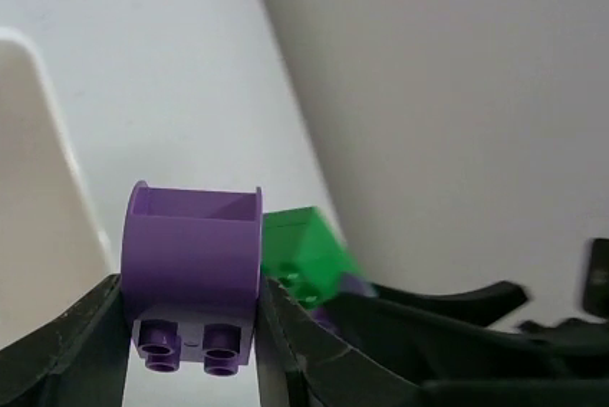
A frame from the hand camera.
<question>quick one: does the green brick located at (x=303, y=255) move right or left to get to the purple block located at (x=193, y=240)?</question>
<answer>left</answer>
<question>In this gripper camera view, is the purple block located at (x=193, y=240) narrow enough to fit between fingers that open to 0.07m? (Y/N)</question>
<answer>Y</answer>
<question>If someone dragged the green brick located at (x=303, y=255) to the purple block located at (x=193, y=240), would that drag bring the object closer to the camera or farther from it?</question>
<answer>closer</answer>
